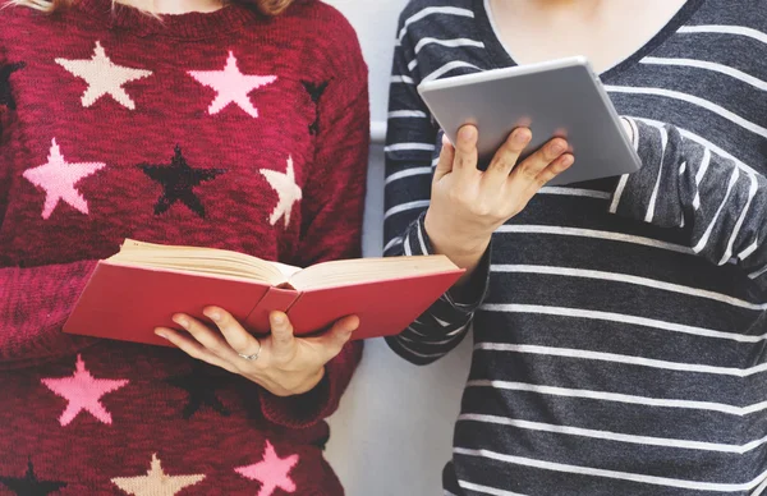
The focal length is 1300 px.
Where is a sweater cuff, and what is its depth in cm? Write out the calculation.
Location: (317, 395)
Endpoints: (275, 423), (361, 357)
Size in the image = √((361 − 275)² + (423 − 357)²) = 108 px
True size ≈ 10.8 cm
Depth = focal length × true size ÷ size in the image = 1300 × 10.8 ÷ 108 = 130.0 cm
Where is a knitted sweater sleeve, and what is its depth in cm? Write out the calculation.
Location: (334, 214)
Endpoints: (307, 425), (349, 26)
Size in the image = √((349 − 307)² + (425 − 26)²) = 401 px
True size ≈ 41.4 cm
Depth = focal length × true size ÷ size in the image = 1300 × 41.4 ÷ 401 = 134.2 cm
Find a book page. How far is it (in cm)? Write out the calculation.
Location: (203, 262)
Endpoints: (111, 257), (298, 270)
Size in the image = √((298 − 111)² + (270 − 257)²) = 187 px
True size ≈ 15.1 cm
Depth = focal length × true size ÷ size in the image = 1300 × 15.1 ÷ 187 = 105.0 cm
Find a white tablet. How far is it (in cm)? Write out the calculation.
Location: (541, 111)
Endpoints: (418, 86), (635, 152)
Size in the image = √((635 − 418)² + (152 − 86)²) = 227 px
True size ≈ 17.8 cm
Depth = focal length × true size ÷ size in the image = 1300 × 17.8 ÷ 227 = 101.9 cm
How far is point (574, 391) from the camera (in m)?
1.210
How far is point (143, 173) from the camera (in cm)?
124.6
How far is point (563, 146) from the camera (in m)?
1.052
